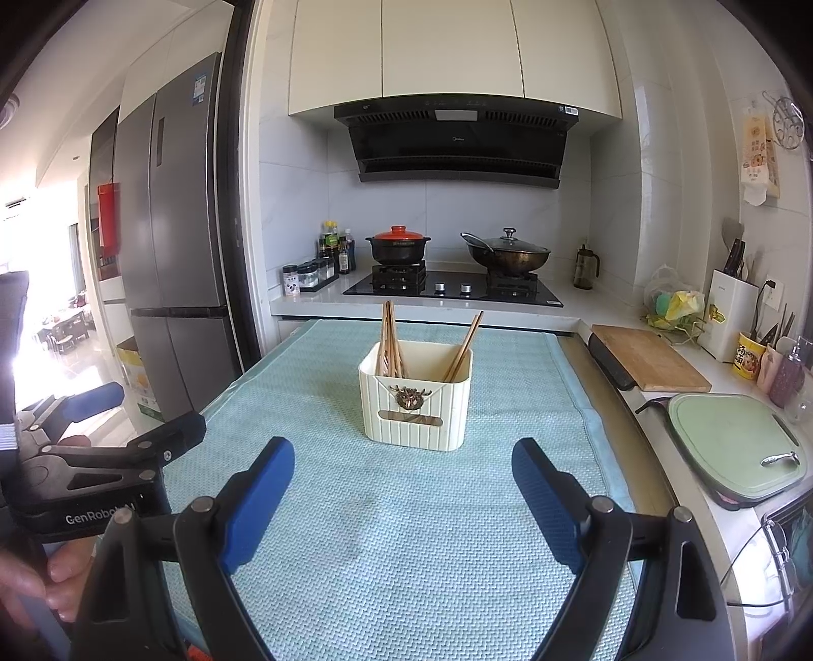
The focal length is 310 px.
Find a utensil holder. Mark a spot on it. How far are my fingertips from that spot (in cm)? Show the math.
Where the fingertips would meet: pixel (404, 438), depth ≈ 12.9 cm
Utensil holder: pixel (419, 412), depth ≈ 44.3 cm
Forward = object depth − fingertip depth = 44.3 − 12.9 = 31.4 cm
Right of the fingertips ≈ 2.4 cm
Down from the fingertips ≈ 5.0 cm
Total distance = √(forward² + right² + down²) = √(31.4² + 2.4² + 5.0²) = 31.9 cm
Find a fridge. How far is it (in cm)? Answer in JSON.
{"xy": [170, 265], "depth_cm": 100.4}
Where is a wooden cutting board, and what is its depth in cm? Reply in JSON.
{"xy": [645, 354], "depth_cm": 56.3}
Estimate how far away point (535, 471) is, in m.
0.098
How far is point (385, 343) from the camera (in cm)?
53.6
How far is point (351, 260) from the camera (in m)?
1.449
